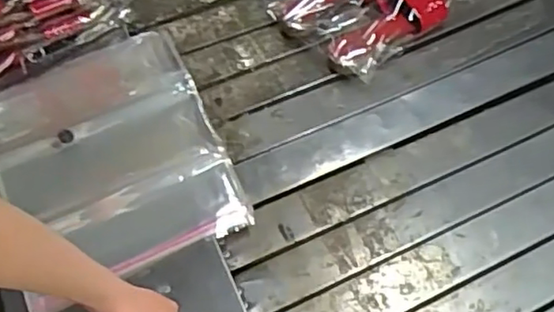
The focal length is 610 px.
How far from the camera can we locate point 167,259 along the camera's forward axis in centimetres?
71.6

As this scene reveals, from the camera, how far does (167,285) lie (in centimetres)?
69.7

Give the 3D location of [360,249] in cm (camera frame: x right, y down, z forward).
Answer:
(10.2, 11.2, 72.9)

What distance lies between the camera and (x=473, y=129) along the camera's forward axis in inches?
31.67

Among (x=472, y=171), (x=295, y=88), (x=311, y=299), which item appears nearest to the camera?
(x=311, y=299)

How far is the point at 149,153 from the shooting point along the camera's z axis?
2.514 ft

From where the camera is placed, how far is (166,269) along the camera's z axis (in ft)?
2.333

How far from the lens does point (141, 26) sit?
2.994 feet

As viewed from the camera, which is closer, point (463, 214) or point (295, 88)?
point (463, 214)

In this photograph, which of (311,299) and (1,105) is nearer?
(311,299)

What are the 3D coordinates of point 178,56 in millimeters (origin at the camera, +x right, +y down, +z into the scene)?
(-133, -135, 858)

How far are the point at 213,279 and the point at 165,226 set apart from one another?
0.087 metres

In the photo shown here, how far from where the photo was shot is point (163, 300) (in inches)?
26.26

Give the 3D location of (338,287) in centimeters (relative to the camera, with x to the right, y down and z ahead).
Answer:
(7.3, 15.3, 70.5)

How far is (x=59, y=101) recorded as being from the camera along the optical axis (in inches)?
33.42

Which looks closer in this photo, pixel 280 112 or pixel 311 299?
pixel 311 299

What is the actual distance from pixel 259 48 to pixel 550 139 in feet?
1.401

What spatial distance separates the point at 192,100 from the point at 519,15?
500 mm

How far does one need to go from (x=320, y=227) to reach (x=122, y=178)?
0.805 ft

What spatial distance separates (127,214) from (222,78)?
24.4 centimetres

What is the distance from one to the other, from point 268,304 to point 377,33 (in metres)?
0.412

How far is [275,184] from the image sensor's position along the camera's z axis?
780 mm

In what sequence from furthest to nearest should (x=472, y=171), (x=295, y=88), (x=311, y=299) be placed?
(x=295, y=88)
(x=472, y=171)
(x=311, y=299)
